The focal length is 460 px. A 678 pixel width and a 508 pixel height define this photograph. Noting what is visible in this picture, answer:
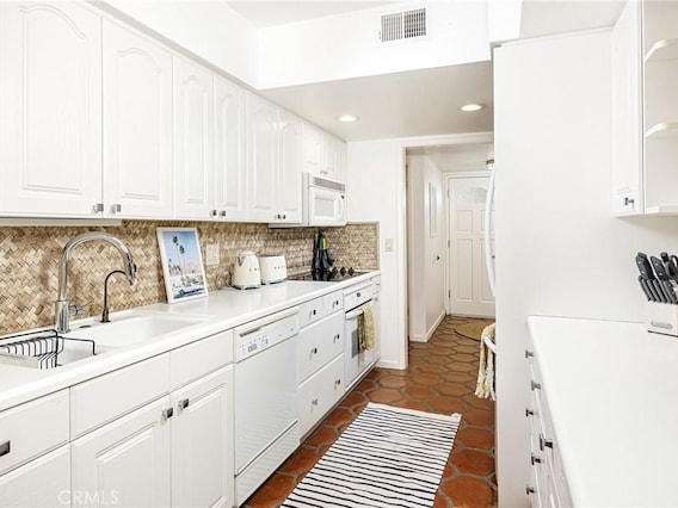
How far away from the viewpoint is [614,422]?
94cm

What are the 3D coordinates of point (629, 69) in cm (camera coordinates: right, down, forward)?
(105, -66, 168)

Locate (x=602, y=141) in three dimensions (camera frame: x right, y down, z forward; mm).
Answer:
(1113, -477, 1974)

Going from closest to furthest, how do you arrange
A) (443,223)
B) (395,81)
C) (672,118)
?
1. (672,118)
2. (395,81)
3. (443,223)

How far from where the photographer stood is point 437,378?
4040 millimetres

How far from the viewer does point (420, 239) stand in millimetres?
5388

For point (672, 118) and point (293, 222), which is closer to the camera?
point (672, 118)

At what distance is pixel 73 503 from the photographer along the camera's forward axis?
127 cm

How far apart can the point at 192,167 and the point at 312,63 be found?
994mm

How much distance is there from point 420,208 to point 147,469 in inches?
170

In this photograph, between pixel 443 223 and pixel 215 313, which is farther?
pixel 443 223

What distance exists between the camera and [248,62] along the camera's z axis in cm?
269

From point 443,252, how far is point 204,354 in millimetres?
5533

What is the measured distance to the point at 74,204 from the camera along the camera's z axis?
64.7 inches

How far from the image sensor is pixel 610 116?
1961mm

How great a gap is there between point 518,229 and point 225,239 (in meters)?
1.84

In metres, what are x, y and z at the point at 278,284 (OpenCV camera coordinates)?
(-0.44, 0.22, 3.28)

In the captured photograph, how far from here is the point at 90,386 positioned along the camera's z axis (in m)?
1.31

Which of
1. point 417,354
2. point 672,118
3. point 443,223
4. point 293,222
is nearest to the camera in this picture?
point 672,118

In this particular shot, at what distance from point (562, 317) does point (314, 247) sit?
278cm

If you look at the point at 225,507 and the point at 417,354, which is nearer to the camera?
the point at 225,507

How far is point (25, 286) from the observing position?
174 cm

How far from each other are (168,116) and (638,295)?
219 centimetres
